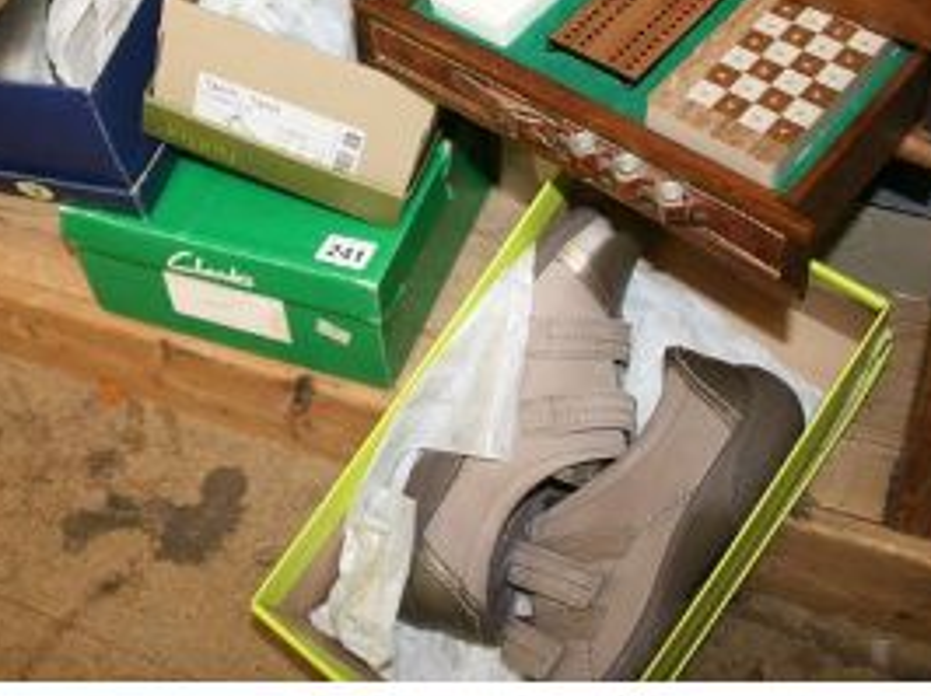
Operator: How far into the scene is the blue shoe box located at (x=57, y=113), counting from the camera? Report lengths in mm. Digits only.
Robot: 898
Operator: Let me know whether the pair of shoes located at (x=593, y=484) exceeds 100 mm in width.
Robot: yes
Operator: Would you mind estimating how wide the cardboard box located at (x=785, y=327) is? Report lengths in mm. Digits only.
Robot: 230
